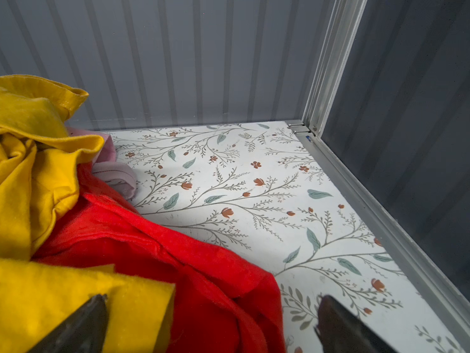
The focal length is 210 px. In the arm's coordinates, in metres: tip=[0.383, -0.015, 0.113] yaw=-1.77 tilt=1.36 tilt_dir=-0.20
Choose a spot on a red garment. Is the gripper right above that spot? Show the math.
Red garment: pixel (227, 330)
Where the gripper would land: (210, 342)
Offset right in the picture ≈ 0.011 m
Offset up in the picture ≈ 0.007 m
Picture right, in the arm's axes = (cos(yaw), sin(yaw)) = (cos(-1.77), sin(-1.77)) = (-0.198, -0.980)
Picture up, in the arm's axes = (-sin(yaw), cos(yaw)) = (0.980, -0.198)
Move = offset right · picture right + offset up · picture up = 0.011 · (-0.198, -0.980) + 0.007 · (0.980, -0.198) = (0.005, -0.012) m
Target = tip + move = (0.383, -0.015) + (0.005, -0.012) = (0.388, -0.027) m
Distance to move = √(0.005² + (-0.012)²) = 0.013 m
Lined up (within 0.02 m)? 0.013 < 0.02, so yes
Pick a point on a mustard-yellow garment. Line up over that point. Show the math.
Mustard-yellow garment: pixel (1, 156)
Where the gripper would land: (210, 342)
Offset right in the picture ≈ -0.147 m
Offset up in the picture ≈ 0.087 m
Picture right, in the arm's axes = (cos(yaw), sin(yaw)) = (cos(-1.77), sin(-1.77)) = (-0.198, -0.980)
Picture up, in the arm's axes = (-sin(yaw), cos(yaw)) = (0.980, -0.198)
Move = offset right · picture right + offset up · picture up = -0.147 · (-0.198, -0.980) + 0.087 · (0.980, -0.198) = (0.114, 0.127) m
Target = tip + move = (0.383, -0.015) + (0.114, 0.127) = (0.497, 0.112) m
Distance to move = √(0.114² + 0.127²) = 0.171 m
Lined up before the move (within 0.02 m)? 0.171 ≥ 0.02, so no
